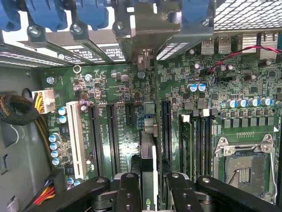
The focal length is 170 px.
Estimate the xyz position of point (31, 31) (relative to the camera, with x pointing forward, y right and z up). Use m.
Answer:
(0.080, -0.051, 0.035)

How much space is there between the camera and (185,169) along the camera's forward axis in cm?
20.7

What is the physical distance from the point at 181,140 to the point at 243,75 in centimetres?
10.3

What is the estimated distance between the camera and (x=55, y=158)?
19.5 cm

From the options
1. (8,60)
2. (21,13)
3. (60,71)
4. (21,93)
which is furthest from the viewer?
(60,71)

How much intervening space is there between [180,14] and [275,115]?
0.647 ft

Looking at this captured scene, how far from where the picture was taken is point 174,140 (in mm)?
203

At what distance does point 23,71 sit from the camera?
0.559 ft

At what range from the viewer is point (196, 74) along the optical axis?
0.194 meters

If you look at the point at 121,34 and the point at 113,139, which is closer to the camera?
the point at 121,34

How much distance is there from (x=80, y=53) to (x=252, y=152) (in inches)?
8.57

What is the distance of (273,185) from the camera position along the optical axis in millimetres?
216

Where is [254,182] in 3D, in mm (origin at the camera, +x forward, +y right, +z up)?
(214, 141, -93)

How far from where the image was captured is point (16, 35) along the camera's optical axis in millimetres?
83

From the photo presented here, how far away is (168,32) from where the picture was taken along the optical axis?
82mm

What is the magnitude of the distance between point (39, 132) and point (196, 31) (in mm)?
187

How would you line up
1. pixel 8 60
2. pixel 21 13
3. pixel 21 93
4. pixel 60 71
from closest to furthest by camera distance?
pixel 21 13 < pixel 8 60 < pixel 21 93 < pixel 60 71

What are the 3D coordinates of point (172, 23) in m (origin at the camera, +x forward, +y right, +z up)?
(0.080, 0.015, 0.039)

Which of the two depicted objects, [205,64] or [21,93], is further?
[205,64]

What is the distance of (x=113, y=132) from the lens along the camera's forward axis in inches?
7.87

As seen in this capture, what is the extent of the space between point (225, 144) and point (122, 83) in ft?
0.463

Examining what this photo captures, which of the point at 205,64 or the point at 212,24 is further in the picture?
the point at 205,64

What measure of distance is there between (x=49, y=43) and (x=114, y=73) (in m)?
0.105
